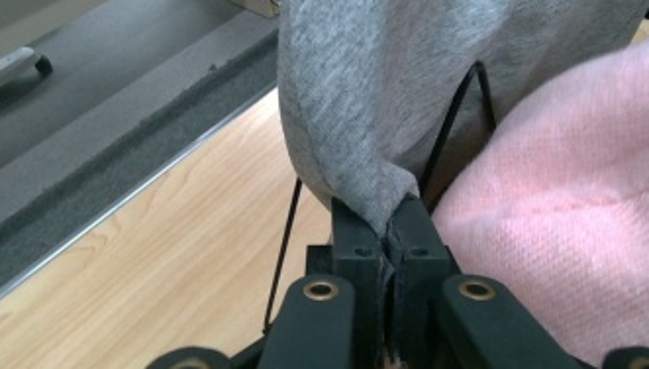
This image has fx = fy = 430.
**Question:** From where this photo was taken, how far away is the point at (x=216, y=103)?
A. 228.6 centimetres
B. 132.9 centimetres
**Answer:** B

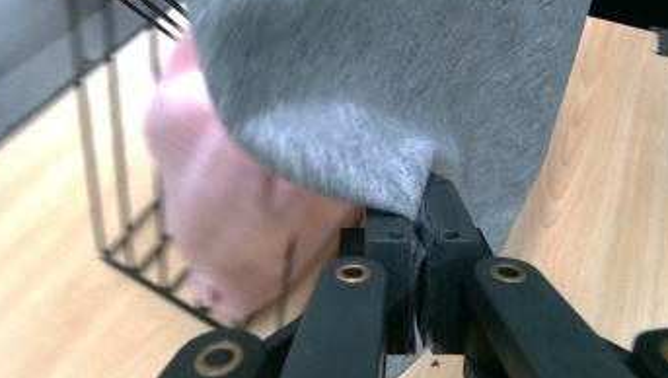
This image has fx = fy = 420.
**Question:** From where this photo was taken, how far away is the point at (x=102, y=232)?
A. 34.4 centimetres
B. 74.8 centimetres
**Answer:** A

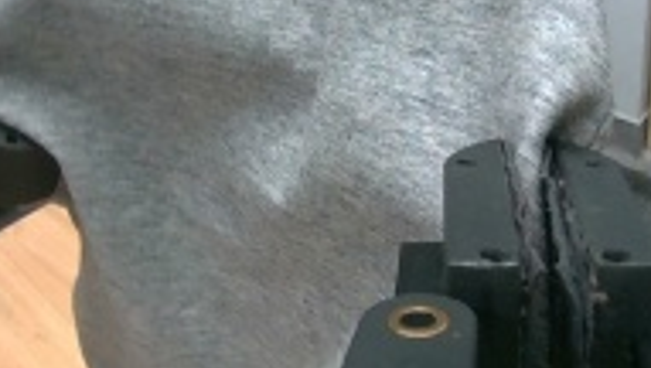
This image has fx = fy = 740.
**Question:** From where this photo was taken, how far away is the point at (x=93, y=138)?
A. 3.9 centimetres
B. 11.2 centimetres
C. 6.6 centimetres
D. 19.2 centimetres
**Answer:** D

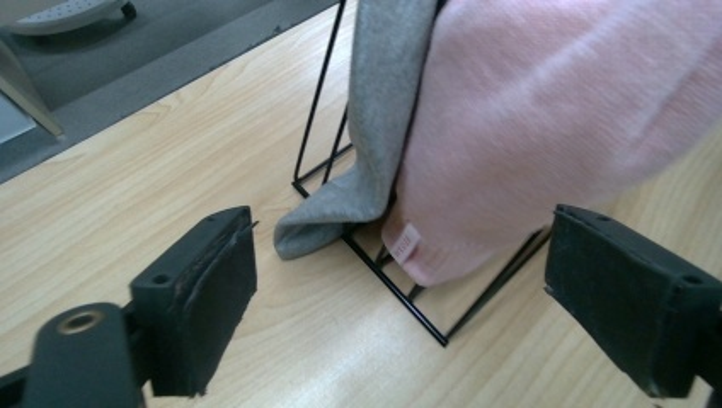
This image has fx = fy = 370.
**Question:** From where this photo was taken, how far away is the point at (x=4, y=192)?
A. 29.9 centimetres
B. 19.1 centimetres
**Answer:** A

